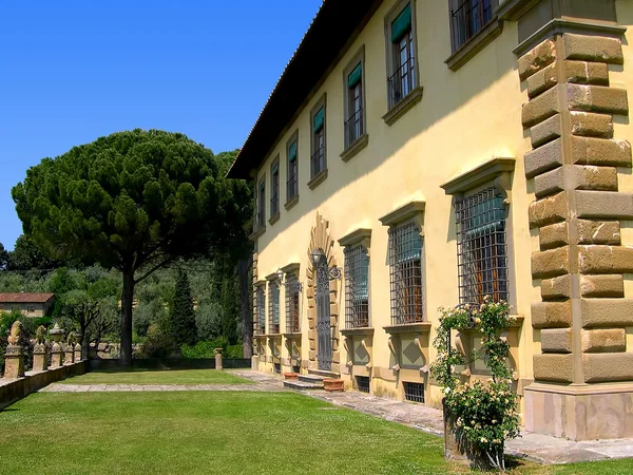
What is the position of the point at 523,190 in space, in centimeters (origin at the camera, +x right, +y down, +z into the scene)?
(237, -54, 802)

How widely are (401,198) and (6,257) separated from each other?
224 feet

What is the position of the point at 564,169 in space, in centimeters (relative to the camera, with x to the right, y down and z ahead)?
(255, -70, 719)

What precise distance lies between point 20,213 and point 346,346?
72.1 ft

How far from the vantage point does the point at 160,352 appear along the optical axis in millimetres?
34969

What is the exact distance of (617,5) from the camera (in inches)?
304

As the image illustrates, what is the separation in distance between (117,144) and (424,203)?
22.1 meters

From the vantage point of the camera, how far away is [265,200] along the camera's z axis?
2406 cm

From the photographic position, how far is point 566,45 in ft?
24.3

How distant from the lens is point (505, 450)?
6.46m

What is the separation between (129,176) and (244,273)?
10.2m

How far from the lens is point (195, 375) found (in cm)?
2311

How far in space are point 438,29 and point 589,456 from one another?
6.70 m

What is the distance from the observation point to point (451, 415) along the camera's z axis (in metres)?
5.95

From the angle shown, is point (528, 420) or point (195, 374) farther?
point (195, 374)

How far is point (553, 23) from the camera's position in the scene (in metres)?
7.45

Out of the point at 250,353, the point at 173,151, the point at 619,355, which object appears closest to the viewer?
the point at 619,355

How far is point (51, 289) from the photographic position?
58.1m

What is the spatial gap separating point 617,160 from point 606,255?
103 cm

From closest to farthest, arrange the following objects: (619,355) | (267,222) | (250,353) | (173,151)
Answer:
(619,355), (267,222), (173,151), (250,353)

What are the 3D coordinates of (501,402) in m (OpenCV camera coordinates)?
(1.47, 1.31, 5.57)

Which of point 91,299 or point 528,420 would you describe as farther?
point 91,299

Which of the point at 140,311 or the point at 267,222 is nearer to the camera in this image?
the point at 267,222
